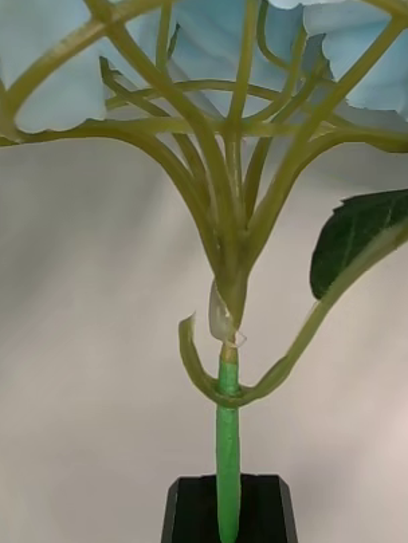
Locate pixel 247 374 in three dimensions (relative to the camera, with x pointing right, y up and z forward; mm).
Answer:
(12, -28, 145)

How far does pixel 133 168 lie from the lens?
0.466ft

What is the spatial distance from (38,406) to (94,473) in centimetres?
2.5

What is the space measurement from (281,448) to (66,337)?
67 mm

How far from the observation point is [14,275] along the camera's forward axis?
15.1 cm

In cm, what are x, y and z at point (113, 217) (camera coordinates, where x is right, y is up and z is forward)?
(-2.5, 1.5, 14.5)

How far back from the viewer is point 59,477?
15.7cm

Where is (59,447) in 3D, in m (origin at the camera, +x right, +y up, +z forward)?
(-0.041, -0.050, 0.156)

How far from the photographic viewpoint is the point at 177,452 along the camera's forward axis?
0.497ft

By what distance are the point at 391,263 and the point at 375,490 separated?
62 millimetres

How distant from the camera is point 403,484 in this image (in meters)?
0.14

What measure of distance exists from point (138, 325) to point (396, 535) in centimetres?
9.0

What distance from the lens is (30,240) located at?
14.9 centimetres

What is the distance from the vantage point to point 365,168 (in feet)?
0.44

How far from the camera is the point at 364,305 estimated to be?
0.14m

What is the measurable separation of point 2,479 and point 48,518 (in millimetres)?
18

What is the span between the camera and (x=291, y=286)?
0.14 m

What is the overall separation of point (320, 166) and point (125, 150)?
0.05m
